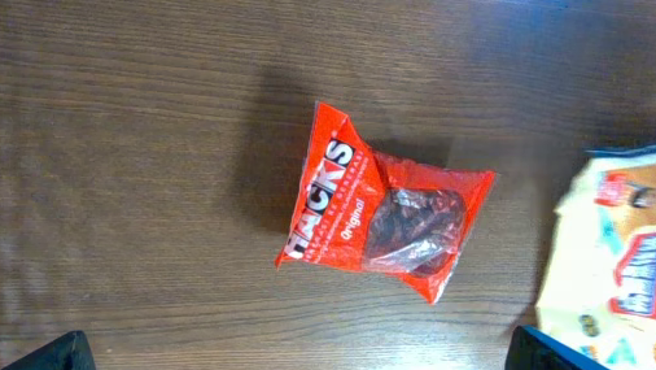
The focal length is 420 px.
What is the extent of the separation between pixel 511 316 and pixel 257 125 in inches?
11.01

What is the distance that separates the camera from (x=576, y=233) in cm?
38.3

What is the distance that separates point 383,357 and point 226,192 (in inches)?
7.56

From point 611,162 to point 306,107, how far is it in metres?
0.267

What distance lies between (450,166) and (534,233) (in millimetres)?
103

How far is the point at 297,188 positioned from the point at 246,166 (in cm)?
4.2

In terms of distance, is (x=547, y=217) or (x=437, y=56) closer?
(x=437, y=56)

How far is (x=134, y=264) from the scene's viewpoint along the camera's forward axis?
302 millimetres

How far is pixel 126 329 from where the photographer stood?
304 mm

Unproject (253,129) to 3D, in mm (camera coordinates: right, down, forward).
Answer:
(-56, -42, 315)

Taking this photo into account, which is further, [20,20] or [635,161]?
[635,161]

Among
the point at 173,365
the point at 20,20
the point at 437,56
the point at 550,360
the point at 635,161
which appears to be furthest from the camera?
the point at 635,161

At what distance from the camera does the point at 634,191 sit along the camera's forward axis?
1.243ft

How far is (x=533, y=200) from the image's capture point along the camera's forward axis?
0.377 metres

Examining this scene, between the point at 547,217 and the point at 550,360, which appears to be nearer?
the point at 550,360

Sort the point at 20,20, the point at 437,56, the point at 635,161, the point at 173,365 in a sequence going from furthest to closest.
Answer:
the point at 635,161 → the point at 437,56 → the point at 173,365 → the point at 20,20

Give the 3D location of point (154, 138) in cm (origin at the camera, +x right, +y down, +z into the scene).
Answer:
(-12.5, -3.4, 29.9)

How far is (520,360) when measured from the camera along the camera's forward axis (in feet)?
0.291

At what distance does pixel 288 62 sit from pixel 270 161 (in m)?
0.075

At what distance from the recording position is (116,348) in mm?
303

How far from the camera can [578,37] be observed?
374mm

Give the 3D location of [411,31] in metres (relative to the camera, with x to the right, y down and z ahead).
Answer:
(0.065, -0.119, 0.338)

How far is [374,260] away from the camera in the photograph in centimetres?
30.2
